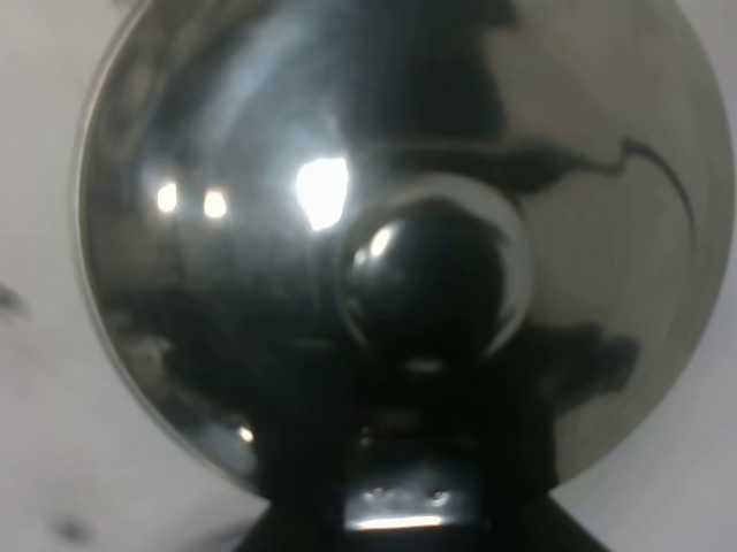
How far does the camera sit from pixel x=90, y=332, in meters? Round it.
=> about 0.24 m
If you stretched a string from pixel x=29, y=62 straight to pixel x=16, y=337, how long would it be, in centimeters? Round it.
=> about 9 cm
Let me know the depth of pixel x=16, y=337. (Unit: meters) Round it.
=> about 0.23 m
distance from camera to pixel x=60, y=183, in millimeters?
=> about 221 mm
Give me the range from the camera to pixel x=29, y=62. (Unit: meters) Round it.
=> about 0.21 m
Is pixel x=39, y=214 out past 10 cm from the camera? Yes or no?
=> yes
